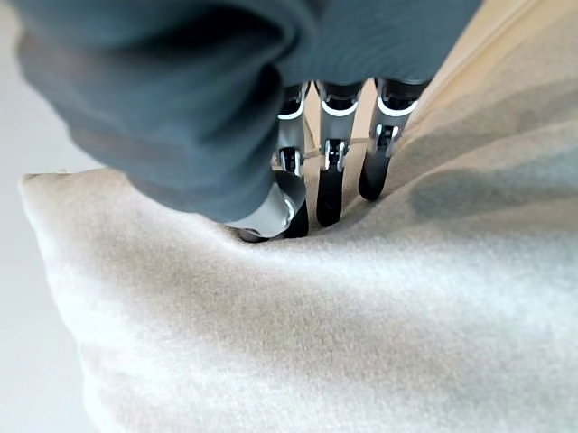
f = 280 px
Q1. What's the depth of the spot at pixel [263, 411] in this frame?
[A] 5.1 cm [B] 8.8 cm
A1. B

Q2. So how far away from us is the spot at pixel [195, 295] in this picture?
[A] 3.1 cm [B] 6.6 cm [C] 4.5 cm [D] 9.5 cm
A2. D

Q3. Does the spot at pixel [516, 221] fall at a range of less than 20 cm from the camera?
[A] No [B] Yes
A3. B

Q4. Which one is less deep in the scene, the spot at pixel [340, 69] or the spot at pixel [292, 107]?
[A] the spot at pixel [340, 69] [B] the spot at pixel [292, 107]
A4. A

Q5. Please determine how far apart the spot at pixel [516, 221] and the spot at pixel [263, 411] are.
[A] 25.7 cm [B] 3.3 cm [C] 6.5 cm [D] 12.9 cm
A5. D

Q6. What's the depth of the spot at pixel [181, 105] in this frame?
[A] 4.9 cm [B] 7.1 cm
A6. A

